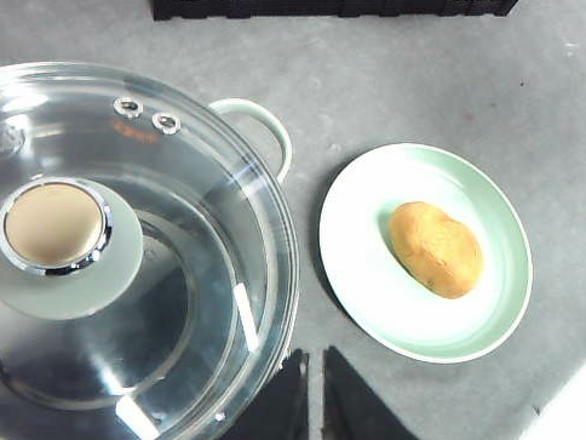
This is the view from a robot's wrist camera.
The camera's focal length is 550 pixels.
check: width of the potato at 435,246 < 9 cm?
Yes

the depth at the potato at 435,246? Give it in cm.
46.9 cm

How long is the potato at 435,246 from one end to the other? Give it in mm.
94 mm

